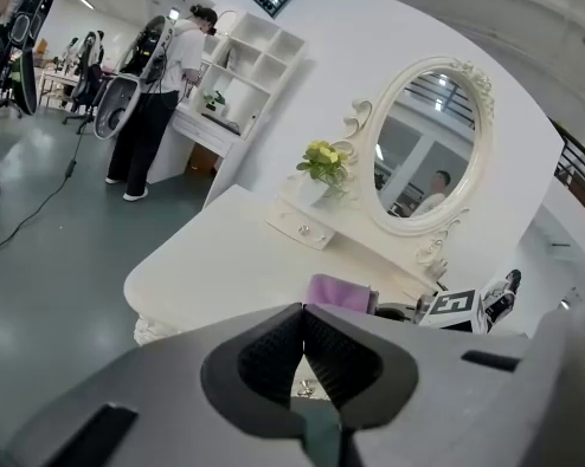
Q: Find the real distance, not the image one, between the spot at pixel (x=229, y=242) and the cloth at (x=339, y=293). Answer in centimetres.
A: 20.7 cm.
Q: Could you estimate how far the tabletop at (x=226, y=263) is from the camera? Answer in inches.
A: 10.5 in.
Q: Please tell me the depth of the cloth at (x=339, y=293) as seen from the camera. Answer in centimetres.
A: 28.3 cm.
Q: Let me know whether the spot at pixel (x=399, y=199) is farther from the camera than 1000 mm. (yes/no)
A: Yes.
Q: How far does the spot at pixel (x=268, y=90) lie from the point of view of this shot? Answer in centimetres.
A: 136.1 cm.
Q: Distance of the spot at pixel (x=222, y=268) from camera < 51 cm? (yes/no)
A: Yes.
